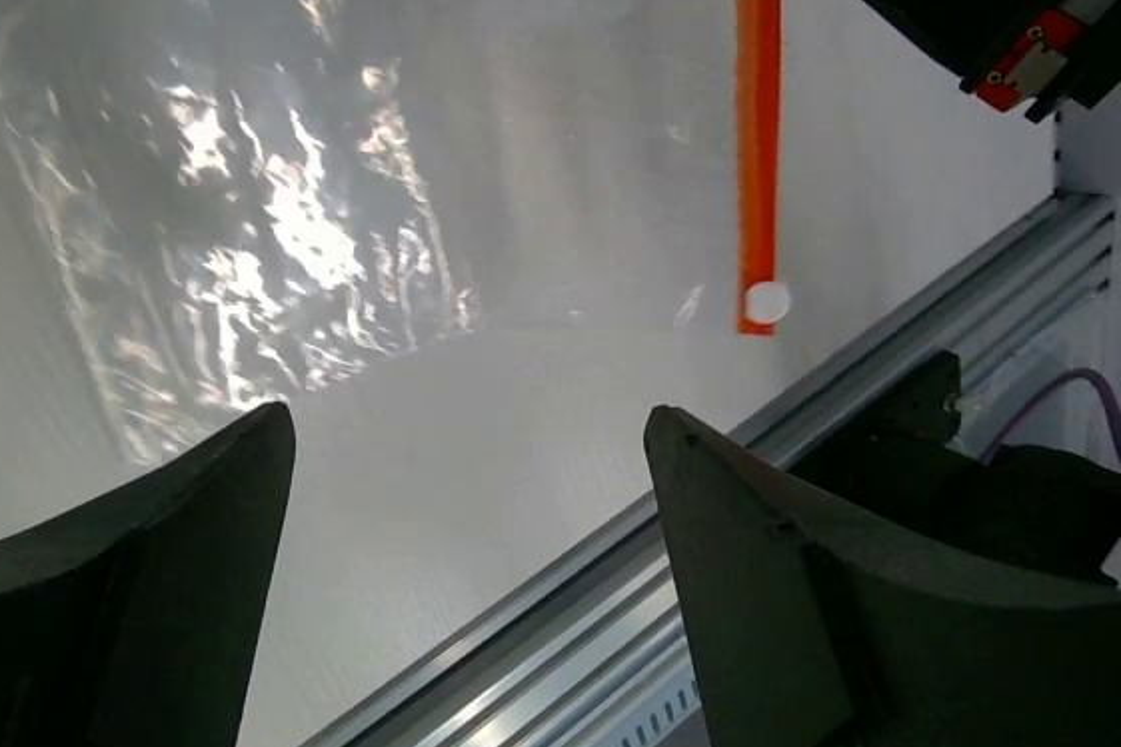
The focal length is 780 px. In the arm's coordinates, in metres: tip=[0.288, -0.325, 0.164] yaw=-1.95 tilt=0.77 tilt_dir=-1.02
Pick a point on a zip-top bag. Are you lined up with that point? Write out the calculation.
Zip-top bag: pixel (282, 174)
Going straight down, the gripper lands at: (260, 272)
Error right in the picture ~ 0.009 m
Error up in the picture ~ 0.034 m
Picture right, in the arm's axes = (cos(yaw), sin(yaw)) = (cos(-1.95), sin(-1.95)) = (-0.370, -0.929)
Picture up, in the arm's axes = (-sin(yaw), cos(yaw)) = (0.929, -0.370)
Move = error right * picture right + error up * picture up = 0.009 * (-0.370, -0.929) + 0.034 * (0.929, -0.370) = (0.028, -0.021) m
Goal = tip + move = (0.288, -0.325) + (0.028, -0.021) = (0.316, -0.346) m
Distance to move = sqrt(0.028**2 + (-0.021)**2) = 0.035 m
Lined up (within 0.02 m)? 0.035 >= 0.02, so no
